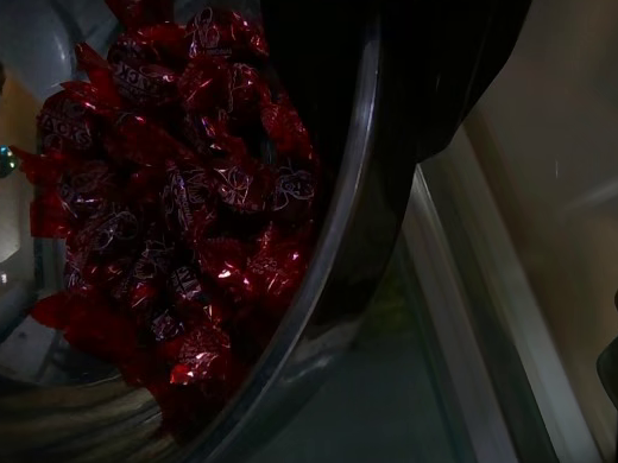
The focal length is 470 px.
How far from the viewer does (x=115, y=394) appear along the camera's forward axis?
151 mm

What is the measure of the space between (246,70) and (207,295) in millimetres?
68

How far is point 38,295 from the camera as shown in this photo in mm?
175

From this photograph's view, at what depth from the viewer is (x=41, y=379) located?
0.164 meters

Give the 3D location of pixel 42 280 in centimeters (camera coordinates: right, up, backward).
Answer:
(-9.7, -1.8, -17.7)

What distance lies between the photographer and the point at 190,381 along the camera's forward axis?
12.6 centimetres

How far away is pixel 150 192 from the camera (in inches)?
6.10

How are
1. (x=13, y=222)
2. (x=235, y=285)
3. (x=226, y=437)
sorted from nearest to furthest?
(x=226, y=437) < (x=235, y=285) < (x=13, y=222)

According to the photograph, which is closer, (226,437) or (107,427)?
(226,437)

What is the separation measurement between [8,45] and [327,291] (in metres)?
0.181

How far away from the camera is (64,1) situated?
0.582 ft

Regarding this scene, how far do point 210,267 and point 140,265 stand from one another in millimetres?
30

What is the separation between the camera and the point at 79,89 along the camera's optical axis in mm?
171

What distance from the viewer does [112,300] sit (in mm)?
150

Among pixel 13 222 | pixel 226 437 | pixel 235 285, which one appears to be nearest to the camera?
pixel 226 437

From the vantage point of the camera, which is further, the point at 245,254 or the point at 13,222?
the point at 13,222

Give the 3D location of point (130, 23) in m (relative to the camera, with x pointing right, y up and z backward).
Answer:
(-0.066, 0.077, -0.174)

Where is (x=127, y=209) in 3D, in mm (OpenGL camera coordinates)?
(-59, 7, -156)

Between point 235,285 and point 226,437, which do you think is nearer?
point 226,437

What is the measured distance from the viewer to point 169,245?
0.150 metres

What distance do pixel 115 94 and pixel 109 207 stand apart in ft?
0.133

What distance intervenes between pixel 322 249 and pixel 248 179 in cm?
7.6

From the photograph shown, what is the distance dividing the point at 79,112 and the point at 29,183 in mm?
36
